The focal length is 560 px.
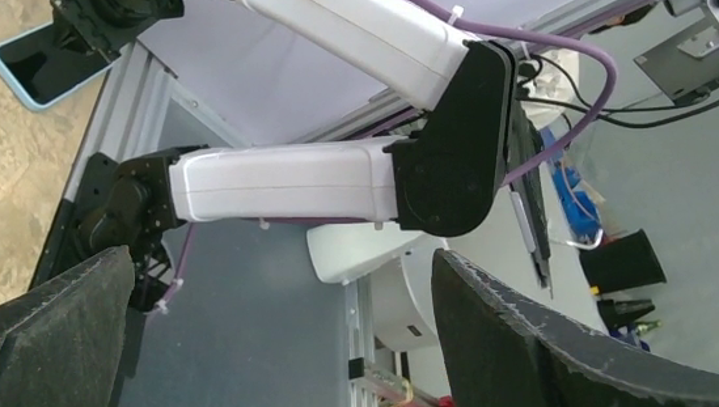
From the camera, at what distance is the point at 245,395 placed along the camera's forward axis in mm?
660

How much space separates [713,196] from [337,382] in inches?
95.85

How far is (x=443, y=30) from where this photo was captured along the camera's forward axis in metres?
0.38

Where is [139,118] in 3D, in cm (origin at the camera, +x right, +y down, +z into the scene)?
(-27.0, -10.4, 66.4)

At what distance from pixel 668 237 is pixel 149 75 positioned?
2.58m

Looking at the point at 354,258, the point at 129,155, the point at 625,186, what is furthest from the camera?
the point at 625,186

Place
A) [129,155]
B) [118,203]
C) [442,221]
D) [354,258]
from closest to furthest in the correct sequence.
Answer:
1. [442,221]
2. [118,203]
3. [129,155]
4. [354,258]

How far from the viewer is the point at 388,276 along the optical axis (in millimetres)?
1090

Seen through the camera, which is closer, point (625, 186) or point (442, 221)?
point (442, 221)

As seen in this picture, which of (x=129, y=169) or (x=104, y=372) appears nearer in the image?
(x=104, y=372)

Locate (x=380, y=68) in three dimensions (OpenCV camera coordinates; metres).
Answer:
(0.014, -0.096, 0.396)

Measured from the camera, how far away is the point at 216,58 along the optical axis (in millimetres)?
737

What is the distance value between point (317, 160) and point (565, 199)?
2595mm

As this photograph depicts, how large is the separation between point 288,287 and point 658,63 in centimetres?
57.7

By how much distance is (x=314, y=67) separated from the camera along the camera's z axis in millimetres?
752

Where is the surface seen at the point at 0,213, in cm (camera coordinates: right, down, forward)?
(-31.9, 1.0, 47.4)

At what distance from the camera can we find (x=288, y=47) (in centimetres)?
72.7

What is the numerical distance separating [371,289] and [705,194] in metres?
2.22

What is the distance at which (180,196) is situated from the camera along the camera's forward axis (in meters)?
0.46

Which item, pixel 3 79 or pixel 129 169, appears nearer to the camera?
pixel 129 169

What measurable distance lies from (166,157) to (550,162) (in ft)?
9.03

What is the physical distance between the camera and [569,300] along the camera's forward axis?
2.51 metres

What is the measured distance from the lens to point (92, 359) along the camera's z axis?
116 millimetres
